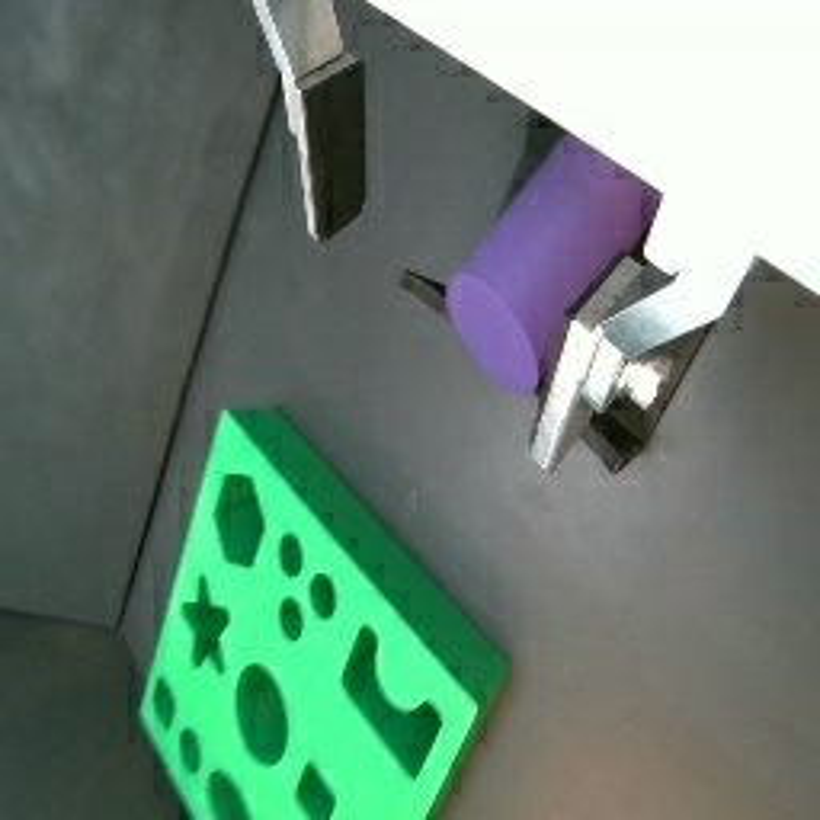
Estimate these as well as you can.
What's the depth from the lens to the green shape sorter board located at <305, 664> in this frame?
0.320 meters.
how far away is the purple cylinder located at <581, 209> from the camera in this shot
0.200 meters.
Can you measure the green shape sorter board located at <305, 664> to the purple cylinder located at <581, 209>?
0.255 meters.
